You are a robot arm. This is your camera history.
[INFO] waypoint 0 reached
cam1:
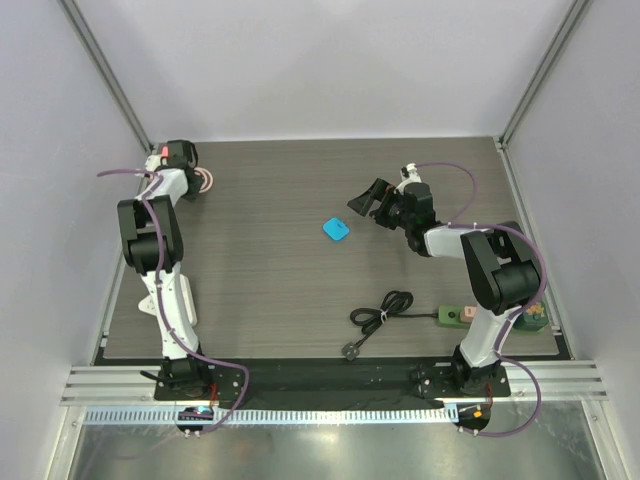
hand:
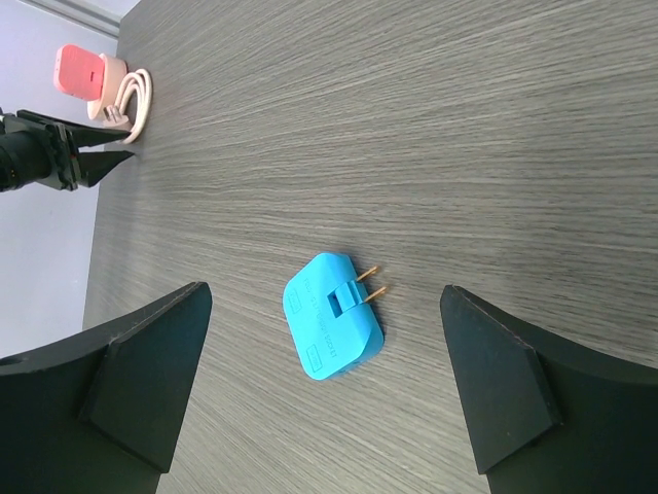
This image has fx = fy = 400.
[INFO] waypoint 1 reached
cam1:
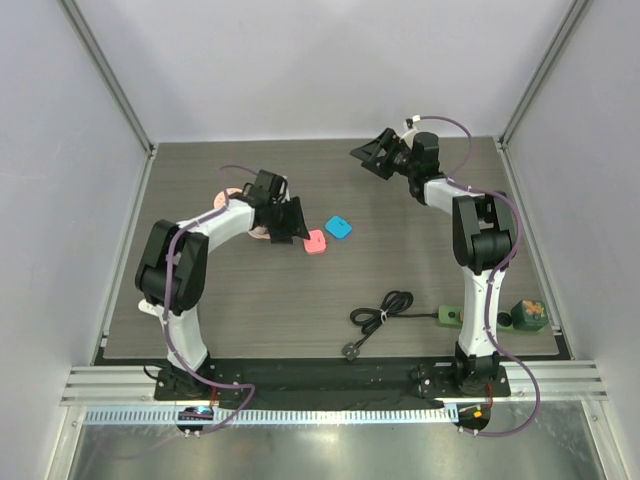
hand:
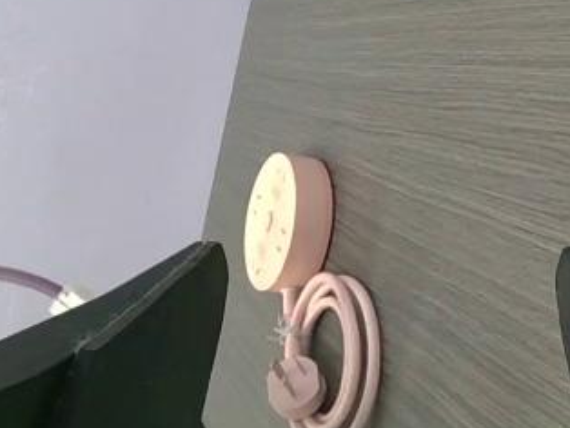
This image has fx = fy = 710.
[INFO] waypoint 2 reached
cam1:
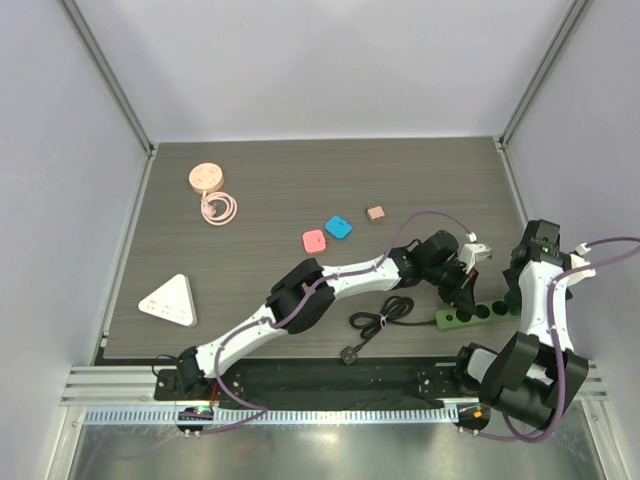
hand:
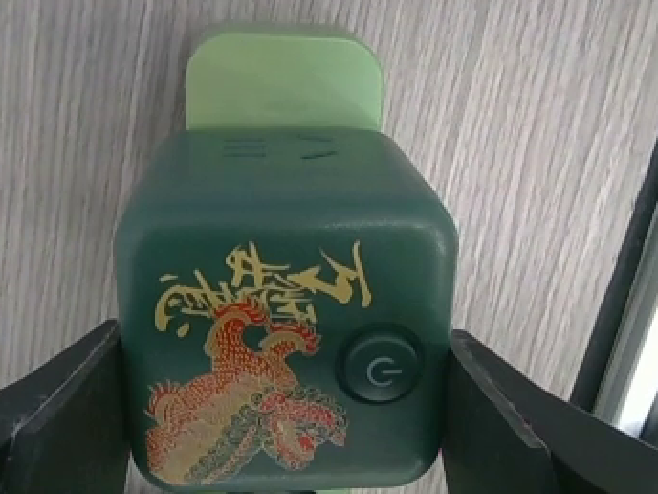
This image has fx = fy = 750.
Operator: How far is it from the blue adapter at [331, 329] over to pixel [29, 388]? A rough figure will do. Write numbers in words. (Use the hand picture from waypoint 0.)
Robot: Seven inches
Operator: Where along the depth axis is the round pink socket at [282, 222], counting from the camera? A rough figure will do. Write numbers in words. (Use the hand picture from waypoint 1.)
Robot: Nineteen inches
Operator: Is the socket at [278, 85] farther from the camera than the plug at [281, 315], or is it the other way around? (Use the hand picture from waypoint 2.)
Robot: The socket
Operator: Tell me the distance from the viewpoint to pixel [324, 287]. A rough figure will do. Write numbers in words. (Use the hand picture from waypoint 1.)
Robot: Eighteen inches
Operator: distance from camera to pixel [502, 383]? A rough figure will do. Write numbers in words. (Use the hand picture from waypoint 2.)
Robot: Four inches
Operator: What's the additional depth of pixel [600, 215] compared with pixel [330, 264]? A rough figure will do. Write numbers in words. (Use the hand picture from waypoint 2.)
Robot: Four inches
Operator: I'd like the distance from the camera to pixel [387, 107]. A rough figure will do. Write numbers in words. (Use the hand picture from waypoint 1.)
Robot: Seventeen inches
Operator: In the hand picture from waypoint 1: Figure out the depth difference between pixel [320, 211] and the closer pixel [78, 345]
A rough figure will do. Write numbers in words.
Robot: Fifteen inches
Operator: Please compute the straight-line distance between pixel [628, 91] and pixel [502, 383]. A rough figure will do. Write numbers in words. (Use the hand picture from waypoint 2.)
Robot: Six inches
